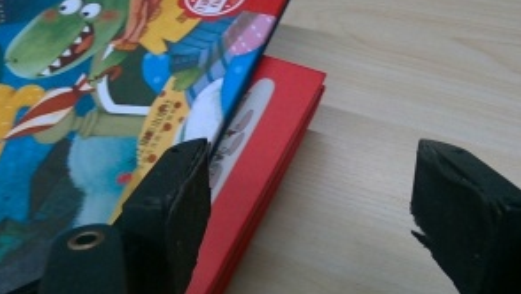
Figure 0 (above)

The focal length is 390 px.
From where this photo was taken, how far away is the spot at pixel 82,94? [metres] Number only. 0.165
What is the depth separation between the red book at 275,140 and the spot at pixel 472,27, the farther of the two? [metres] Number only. 0.065
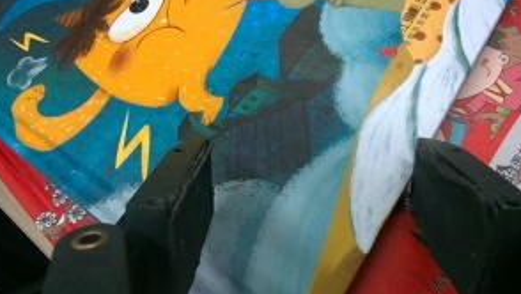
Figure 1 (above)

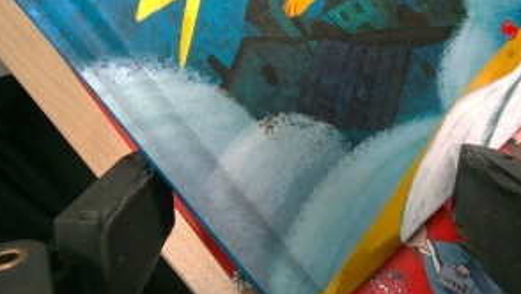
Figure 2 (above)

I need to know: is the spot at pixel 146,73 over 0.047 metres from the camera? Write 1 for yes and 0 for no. 1
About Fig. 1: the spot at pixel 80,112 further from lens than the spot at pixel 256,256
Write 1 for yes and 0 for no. 1
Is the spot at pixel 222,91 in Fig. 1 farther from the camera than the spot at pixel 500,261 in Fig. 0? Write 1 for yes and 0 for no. 1
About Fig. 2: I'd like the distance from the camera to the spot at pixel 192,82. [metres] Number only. 0.087
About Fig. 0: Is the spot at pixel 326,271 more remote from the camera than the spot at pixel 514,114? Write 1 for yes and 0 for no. 0
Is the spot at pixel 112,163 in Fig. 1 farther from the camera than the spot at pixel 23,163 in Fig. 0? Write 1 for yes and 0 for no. 0
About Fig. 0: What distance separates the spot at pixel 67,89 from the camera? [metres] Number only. 0.168
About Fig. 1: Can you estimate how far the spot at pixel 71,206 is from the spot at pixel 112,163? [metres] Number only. 0.018
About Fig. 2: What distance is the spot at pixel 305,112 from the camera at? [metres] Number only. 0.092
